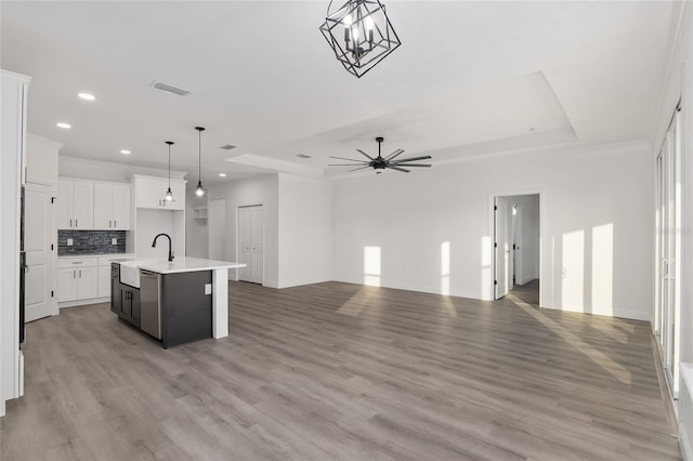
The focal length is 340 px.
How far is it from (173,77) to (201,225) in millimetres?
8367

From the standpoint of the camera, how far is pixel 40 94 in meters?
3.61

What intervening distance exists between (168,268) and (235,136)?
7.46 feet

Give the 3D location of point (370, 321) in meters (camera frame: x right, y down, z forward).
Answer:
(0.36, 1.36, 5.04)

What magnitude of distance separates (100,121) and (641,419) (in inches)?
249

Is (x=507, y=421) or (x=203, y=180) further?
(x=203, y=180)

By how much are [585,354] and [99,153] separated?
7.90m

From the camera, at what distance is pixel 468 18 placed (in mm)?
2273

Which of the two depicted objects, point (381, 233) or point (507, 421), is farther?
point (381, 233)

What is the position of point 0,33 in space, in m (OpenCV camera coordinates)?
(-2.56, -1.46, 2.51)

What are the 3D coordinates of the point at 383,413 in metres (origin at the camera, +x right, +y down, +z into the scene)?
(0.27, 1.35, 2.49)

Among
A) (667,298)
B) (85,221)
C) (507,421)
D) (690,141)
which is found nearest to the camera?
(690,141)

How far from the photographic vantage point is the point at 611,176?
537cm

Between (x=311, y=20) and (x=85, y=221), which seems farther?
(x=85, y=221)

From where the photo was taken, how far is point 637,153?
17.0 feet

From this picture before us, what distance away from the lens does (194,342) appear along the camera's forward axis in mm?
4117

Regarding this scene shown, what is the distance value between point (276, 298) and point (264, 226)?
224cm

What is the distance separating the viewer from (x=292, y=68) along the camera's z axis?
3.02m

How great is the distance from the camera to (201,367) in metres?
3.35

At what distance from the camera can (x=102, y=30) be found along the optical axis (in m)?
2.45

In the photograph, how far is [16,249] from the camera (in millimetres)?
2631

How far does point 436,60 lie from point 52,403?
13.5 ft

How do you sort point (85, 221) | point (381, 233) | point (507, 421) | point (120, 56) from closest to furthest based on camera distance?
point (507, 421) < point (120, 56) < point (85, 221) < point (381, 233)
